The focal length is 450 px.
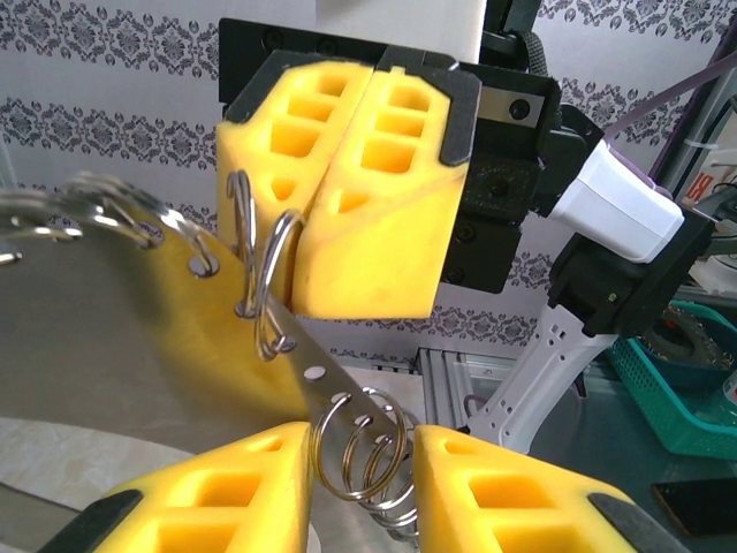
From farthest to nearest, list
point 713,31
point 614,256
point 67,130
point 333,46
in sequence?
point 67,130 > point 713,31 > point 614,256 > point 333,46

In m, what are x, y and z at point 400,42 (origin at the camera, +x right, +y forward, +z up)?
(0.012, 0.140, 0.074)

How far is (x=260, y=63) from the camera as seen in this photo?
134mm

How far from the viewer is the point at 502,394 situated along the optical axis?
507 millimetres

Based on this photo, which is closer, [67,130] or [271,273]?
[271,273]

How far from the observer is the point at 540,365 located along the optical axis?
46.5 centimetres

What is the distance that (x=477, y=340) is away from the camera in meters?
0.863

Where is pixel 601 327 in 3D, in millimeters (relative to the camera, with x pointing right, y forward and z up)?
(219, 410, -43)

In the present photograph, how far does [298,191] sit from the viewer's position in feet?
0.259

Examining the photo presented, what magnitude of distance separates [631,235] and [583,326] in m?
0.107

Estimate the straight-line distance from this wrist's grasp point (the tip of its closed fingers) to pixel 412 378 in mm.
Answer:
739

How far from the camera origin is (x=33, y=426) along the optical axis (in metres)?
0.635

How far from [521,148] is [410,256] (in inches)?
3.05

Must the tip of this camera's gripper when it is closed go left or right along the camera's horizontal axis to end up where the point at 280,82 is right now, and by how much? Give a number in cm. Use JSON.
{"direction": "left", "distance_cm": 1.9}

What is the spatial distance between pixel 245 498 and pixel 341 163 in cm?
6.0

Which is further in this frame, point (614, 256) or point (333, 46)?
point (614, 256)

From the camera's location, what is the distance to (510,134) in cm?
14.0

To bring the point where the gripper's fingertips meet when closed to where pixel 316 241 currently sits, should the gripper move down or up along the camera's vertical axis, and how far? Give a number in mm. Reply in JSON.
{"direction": "up", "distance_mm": 40}

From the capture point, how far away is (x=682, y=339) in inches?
33.55

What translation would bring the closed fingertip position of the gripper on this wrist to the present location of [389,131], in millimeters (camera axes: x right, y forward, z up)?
(5, 3, 66)

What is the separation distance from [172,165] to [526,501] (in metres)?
0.736

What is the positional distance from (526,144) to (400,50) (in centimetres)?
5.0

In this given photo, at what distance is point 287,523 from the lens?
71 millimetres

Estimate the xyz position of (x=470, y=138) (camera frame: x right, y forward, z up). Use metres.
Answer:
(0.022, 0.092, 0.029)

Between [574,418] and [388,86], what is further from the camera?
[574,418]

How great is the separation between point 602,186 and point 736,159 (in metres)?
0.679

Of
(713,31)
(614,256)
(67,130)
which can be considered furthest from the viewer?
(67,130)
